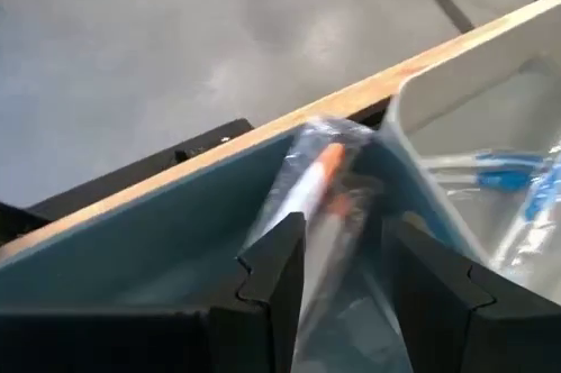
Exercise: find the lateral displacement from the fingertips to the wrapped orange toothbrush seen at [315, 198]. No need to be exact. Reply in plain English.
For the wrapped orange toothbrush seen at [315, 198]: 1 cm to the left.
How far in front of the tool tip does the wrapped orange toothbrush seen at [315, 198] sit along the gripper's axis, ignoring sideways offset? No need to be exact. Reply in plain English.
Roughly 4 cm ahead of the tips.
